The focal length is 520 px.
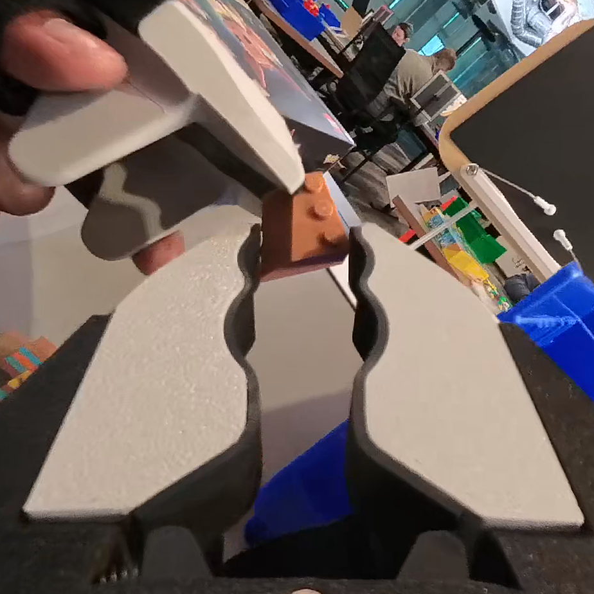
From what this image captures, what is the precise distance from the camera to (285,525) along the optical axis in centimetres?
21.1

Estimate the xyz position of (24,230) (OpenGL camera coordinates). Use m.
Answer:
(-0.134, 0.034, -0.255)

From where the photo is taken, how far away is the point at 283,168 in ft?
0.421

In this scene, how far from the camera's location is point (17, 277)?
0.771 feet

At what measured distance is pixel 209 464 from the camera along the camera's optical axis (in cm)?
7.0

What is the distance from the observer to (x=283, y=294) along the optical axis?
41.6 centimetres

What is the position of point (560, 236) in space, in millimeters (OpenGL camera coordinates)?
(267, 64, -519)

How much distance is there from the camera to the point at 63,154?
12.5cm

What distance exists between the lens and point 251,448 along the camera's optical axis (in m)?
0.075

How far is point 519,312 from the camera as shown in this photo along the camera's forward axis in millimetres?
172

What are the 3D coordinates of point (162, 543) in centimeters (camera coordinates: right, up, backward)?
(-1.5, -2.8, -6.1)

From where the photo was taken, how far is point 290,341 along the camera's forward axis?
0.378 m
